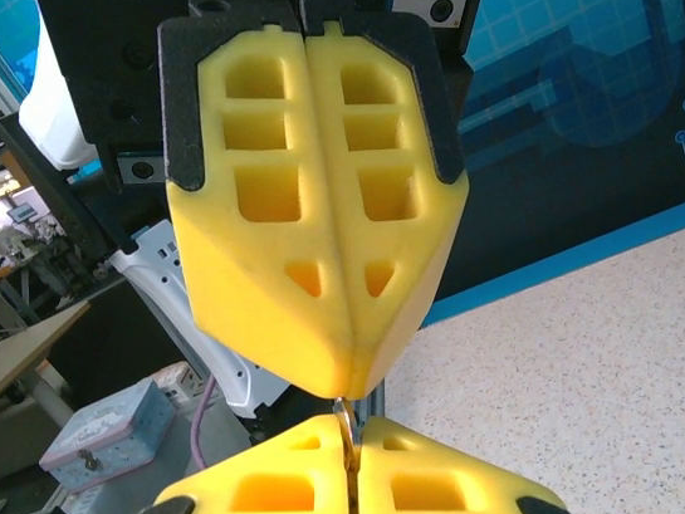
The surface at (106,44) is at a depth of 4.2 inches.
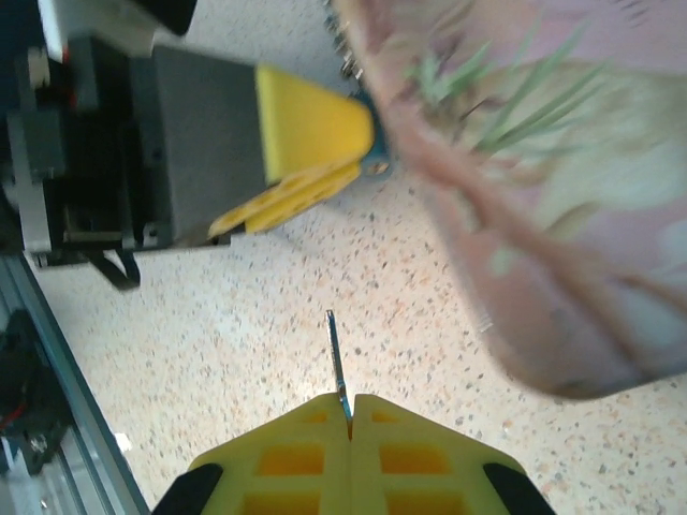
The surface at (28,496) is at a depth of 15.5 inches.
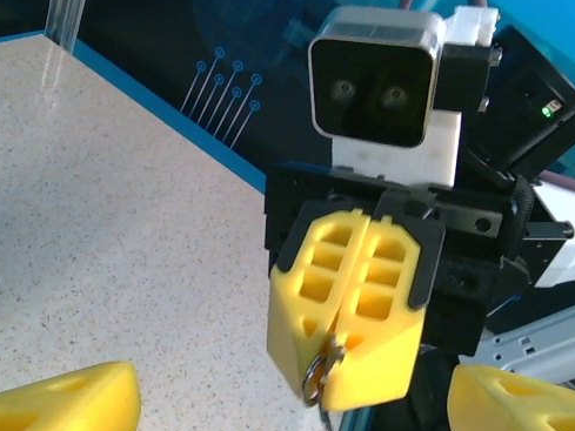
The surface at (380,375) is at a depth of 5.3 inches.
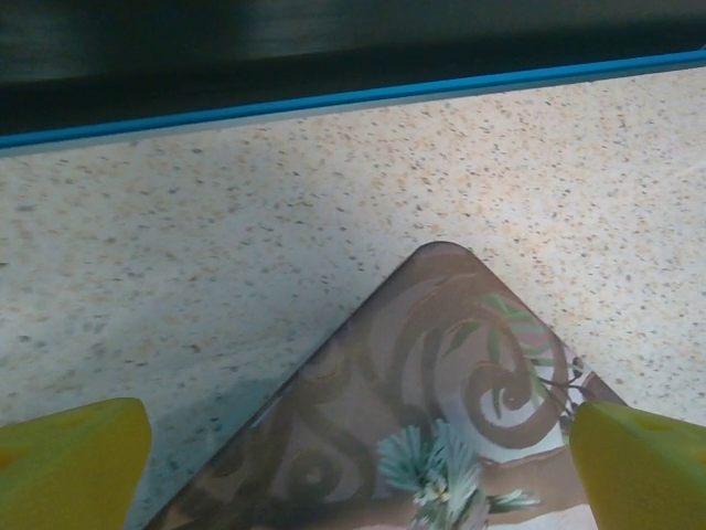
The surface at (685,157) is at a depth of 11.4 inches.
